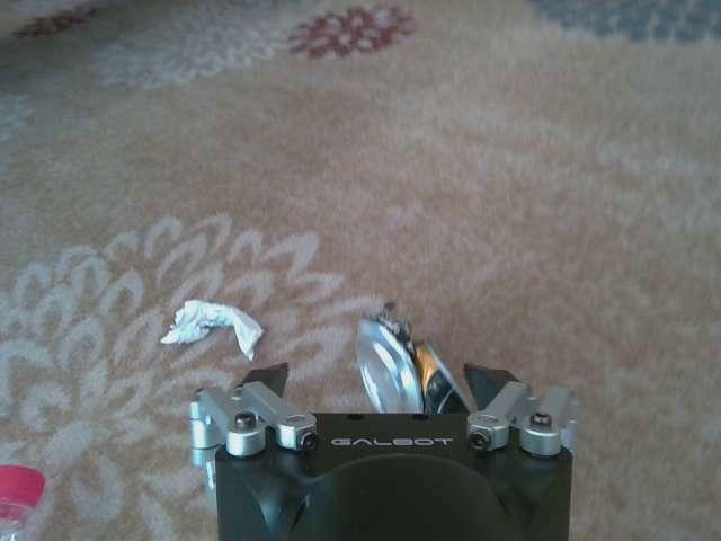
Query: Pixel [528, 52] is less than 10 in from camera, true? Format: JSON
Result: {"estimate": false}
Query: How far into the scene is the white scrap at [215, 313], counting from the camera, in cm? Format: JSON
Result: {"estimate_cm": 32.6}
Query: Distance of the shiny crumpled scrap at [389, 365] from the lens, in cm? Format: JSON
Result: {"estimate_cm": 23.4}
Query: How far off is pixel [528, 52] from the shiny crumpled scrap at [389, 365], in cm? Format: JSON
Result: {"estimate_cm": 49.9}
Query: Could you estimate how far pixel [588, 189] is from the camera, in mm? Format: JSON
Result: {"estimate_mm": 368}
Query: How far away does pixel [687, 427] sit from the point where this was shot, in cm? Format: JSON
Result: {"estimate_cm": 23.4}
